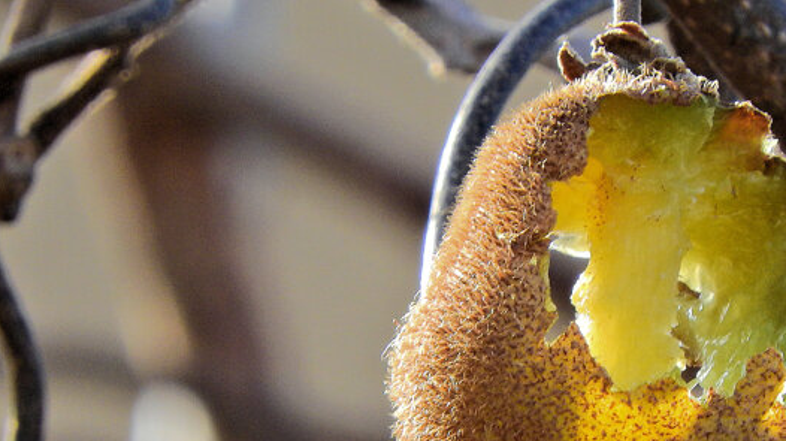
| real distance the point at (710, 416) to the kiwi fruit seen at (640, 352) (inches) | 0.5 |
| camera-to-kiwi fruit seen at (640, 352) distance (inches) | 10.0 |
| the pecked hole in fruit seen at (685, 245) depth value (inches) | 10.1 |
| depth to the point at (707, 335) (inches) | 10.1 |
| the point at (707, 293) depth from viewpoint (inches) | 10.2 |
